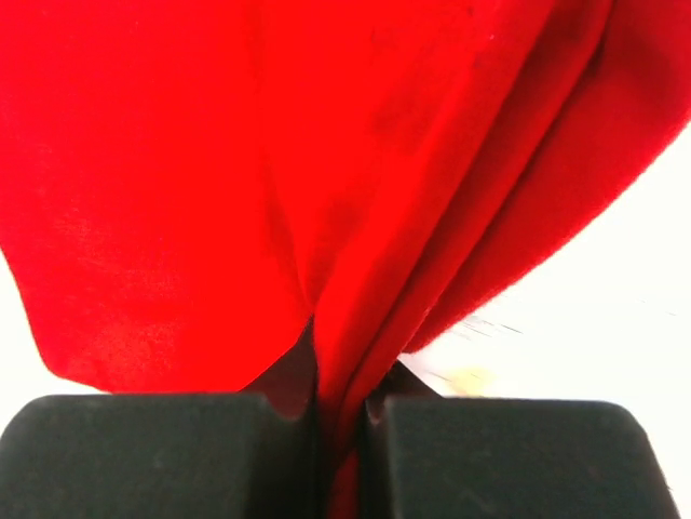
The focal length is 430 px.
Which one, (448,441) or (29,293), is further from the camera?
(29,293)

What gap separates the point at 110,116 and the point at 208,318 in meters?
0.083

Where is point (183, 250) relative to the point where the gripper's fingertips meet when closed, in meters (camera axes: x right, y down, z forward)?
(-0.062, -0.025, 0.015)

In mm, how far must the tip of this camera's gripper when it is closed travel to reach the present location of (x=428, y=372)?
51

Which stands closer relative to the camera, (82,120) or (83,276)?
(82,120)

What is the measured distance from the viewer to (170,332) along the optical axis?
181 mm

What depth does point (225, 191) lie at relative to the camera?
0.151 metres

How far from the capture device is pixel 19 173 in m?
0.165

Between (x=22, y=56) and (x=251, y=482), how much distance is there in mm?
175

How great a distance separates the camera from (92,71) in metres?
0.144

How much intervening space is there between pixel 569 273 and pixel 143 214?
0.517 feet

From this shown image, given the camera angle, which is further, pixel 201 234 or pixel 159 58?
pixel 201 234

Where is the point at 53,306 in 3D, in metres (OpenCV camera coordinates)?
(-0.134, 0.019, 0.192)

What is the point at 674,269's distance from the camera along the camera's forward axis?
134 millimetres

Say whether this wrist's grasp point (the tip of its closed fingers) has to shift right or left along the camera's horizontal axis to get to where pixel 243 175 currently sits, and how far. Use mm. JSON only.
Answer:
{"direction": "left", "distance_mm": 34}

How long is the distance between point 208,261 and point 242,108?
5.9cm

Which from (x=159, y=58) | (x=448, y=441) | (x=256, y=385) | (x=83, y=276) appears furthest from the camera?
(x=83, y=276)

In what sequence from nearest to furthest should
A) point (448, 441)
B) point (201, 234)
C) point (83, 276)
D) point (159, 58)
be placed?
point (448, 441) → point (159, 58) → point (201, 234) → point (83, 276)

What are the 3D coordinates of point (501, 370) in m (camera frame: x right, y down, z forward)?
(0.061, 0.042, 0.166)

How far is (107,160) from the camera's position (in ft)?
0.518

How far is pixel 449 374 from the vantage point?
173mm

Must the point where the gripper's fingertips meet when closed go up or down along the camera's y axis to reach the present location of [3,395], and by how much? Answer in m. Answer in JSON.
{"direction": "down", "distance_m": 0.063}

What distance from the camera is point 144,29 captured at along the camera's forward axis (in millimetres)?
134

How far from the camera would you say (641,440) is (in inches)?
1.24

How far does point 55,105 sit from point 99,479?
16.6 cm

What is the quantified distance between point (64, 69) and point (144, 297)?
8.8 cm

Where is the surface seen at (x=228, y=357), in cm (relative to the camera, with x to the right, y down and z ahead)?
(-5.0, 3.9, 17.9)
